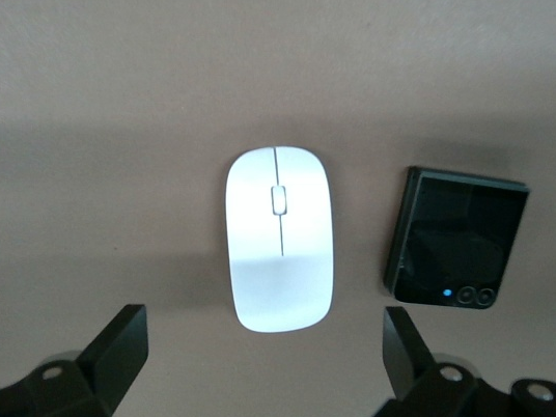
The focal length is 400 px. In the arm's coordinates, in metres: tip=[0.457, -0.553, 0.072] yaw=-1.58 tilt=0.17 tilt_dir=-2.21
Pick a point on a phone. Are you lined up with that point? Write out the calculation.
Phone: at (459, 239)
Where the gripper would land: (258, 278)
Error right in the image ≈ 0.118 m
Error up in the image ≈ 0.011 m
Image right, in the arm's axes = (cos(yaw), sin(yaw)) = (cos(-1.58), sin(-1.58)) = (-0.009, -1.000)
Image up, in the arm's axes = (-sin(yaw), cos(yaw)) = (1.000, -0.009)
Move = error right * image right + error up * image up = 0.118 * (-0.009, -1.000) + 0.011 * (1.000, -0.009) = (0.010, -0.118) m
Goal = tip + move = (0.457, -0.553) + (0.010, -0.118) = (0.467, -0.671) m
Distance to move = sqrt(0.010^2 + (-0.118)^2) = 0.118 m
Lined up (within 0.02 m)? 0.118 >= 0.02, so no
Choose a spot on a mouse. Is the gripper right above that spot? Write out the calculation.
Mouse: at (279, 241)
Where the gripper would land: (258, 278)
Error right in the image ≈ 0.012 m
Error up in the image ≈ 0.021 m
Image right, in the arm's axes = (cos(yaw), sin(yaw)) = (cos(-1.58), sin(-1.58)) = (-0.009, -1.000)
Image up, in the arm's axes = (-sin(yaw), cos(yaw)) = (1.000, -0.009)
Move = error right * image right + error up * image up = 0.012 * (-0.009, -1.000) + 0.021 * (1.000, -0.009) = (0.021, -0.012) m
Goal = tip + move = (0.457, -0.553) + (0.021, -0.012) = (0.478, -0.565) m
Distance to move = sqrt(0.021^2 + (-0.012)^2) = 0.024 m
Lined up (within 0.02 m)? 0.024 >= 0.02, so no
